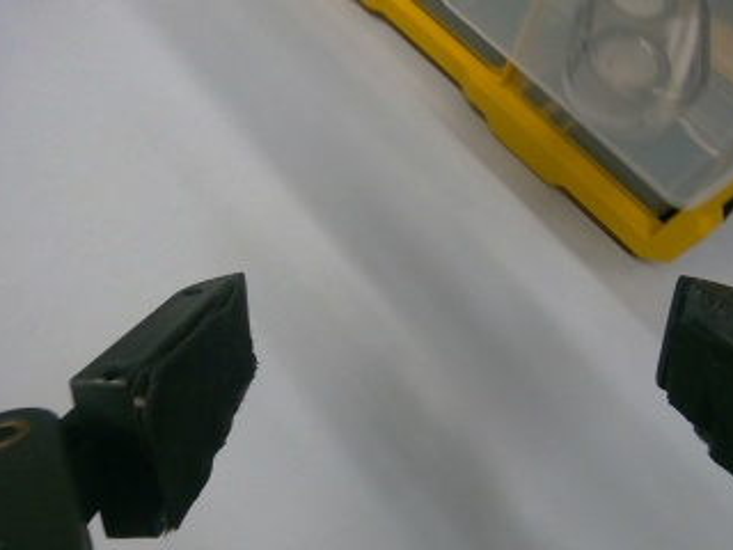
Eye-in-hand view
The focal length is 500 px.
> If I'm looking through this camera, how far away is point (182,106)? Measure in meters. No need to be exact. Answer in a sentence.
In this image, the depth of point (182,106) is roughly 0.29 meters.
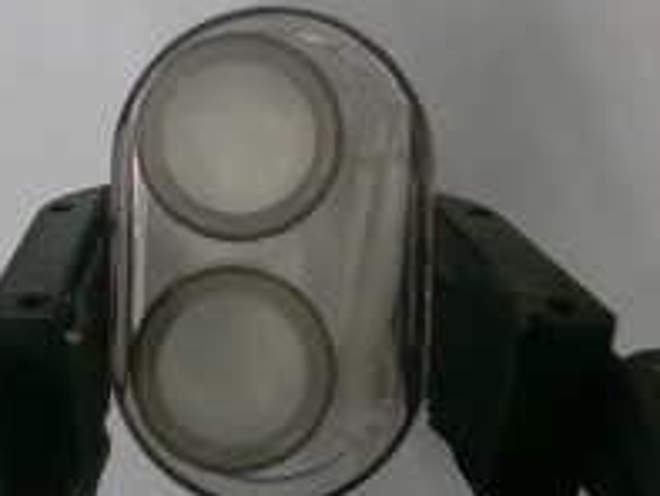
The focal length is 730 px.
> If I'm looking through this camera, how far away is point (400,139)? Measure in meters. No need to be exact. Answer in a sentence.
In this image, the depth of point (400,139) is roughly 0.08 meters.
